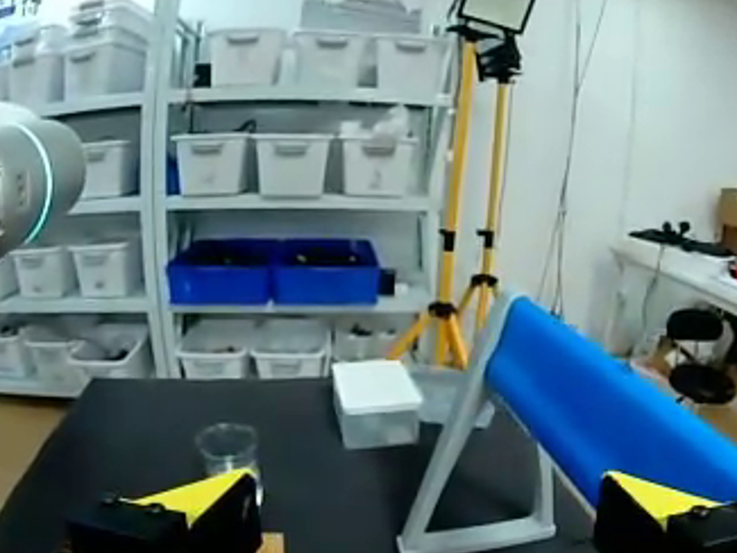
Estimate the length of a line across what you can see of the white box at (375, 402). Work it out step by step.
True size ≈ 11.0 cm
Opposite edges: (337, 408), (422, 397)
Size in pixels = √((422 - 337)² + (408 - 397)²) = 86 px
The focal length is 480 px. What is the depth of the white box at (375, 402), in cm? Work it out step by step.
Depth = focal length × true size / size in pixels = 480 × 11.0 / 86 = 61.4 cm
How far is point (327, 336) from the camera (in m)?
2.105
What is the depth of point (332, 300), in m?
1.824
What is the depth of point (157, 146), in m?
1.533
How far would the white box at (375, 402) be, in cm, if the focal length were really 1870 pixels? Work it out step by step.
Depth = focal length × true size / size in pixels = 1870 × 11.0 / 86 = 239.2 cm
